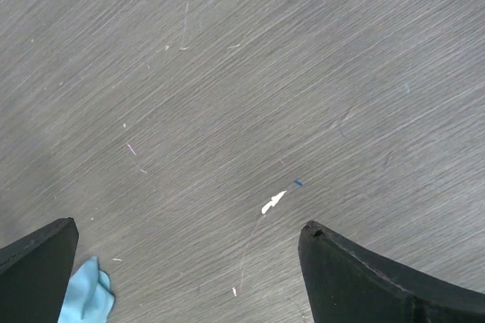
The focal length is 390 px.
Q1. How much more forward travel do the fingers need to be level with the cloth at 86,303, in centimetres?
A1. 7.5

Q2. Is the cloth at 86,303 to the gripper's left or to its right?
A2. left

